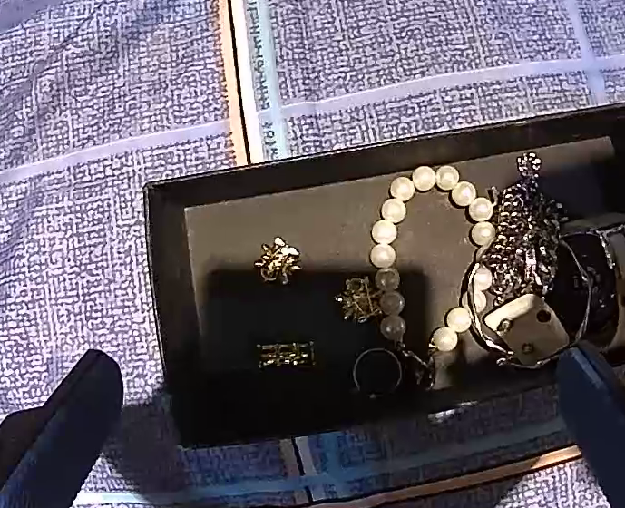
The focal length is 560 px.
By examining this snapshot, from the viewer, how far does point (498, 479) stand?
0.21 meters

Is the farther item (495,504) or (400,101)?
(400,101)

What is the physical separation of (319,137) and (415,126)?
4.2cm

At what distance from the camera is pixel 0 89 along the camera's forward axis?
0.803 feet

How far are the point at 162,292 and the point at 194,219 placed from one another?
0.154ft

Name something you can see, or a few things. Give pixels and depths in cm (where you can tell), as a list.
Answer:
- pearl bracelet (385, 254)
- dark ring (377, 372)
- black tray (161, 306): 19.2 cm
- silver chain (522, 229)

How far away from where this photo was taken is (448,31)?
0.23m

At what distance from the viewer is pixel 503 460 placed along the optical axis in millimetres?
208

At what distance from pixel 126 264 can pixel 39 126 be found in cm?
8.1

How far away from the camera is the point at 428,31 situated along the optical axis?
0.23 m

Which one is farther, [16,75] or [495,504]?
[16,75]

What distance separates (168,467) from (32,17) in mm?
230

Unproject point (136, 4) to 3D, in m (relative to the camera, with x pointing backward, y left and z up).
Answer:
(-0.233, 0.084, 0.115)

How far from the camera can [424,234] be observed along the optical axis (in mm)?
223

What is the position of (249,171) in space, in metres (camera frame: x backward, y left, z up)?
(-0.194, 0.022, 0.029)

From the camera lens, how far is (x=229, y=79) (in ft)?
0.79

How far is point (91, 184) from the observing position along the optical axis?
236 mm
